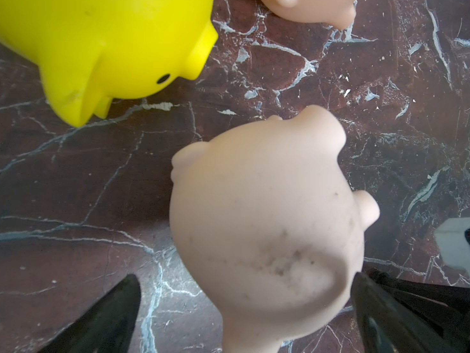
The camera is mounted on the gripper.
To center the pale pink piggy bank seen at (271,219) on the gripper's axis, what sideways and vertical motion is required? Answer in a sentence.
Aligning the claw with the pale pink piggy bank seen at (271,219) in the end effector's frame takes 11 millimeters right and 29 millimeters up.

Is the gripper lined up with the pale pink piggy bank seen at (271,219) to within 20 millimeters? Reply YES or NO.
NO.

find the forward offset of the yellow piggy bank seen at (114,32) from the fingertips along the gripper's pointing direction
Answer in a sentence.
Only counting the approach direction, the yellow piggy bank seen at (114,32) is forward of the fingertip plane by 26 millimeters.

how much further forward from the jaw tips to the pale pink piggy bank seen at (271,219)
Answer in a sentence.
Counting only the direction the gripper points, the pale pink piggy bank seen at (271,219) is ahead of the jaw tips by 5 millimeters.

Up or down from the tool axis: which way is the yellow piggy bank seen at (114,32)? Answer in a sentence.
To aim directly at the yellow piggy bank seen at (114,32), the end effector must shift, in its own frame, up.

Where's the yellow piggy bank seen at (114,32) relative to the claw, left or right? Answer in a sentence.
To center on the yellow piggy bank seen at (114,32), the arm must translate left.

